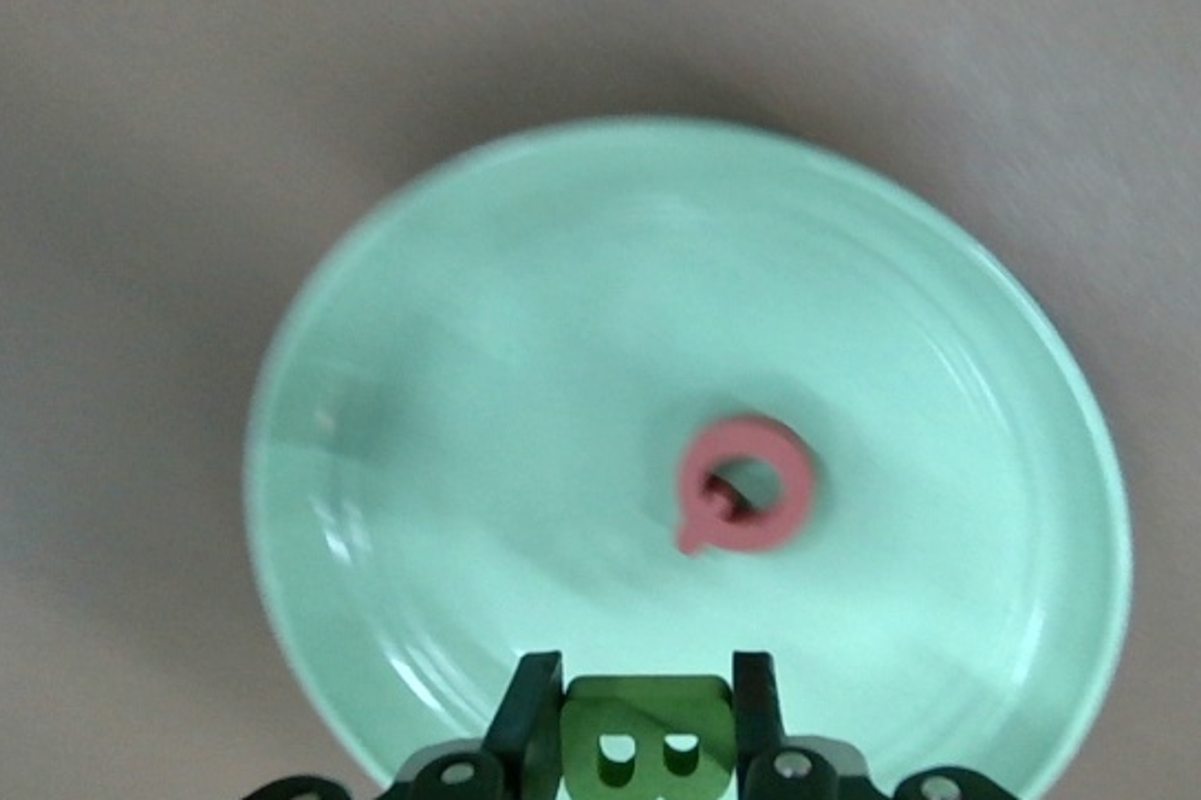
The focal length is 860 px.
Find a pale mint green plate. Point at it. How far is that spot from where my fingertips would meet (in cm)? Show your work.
Where the fingertips would meet: at (645, 697), depth ≈ 16.4 cm
Pale mint green plate: at (492, 377), depth ≈ 20.3 cm
Ahead = object depth - fingertip depth = 20.3 - 16.4 = 3.9 cm
Right of the fingertips ≈ -3.9 cm
Down from the fingertips ≈ -6.2 cm
Total distance = √(ahead² + right² + down²) = √(3.9² + (-3.9)² + (-6.2)²) = 8.3 cm
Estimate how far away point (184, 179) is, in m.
0.206
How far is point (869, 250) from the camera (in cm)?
17.7
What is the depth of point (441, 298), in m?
0.194
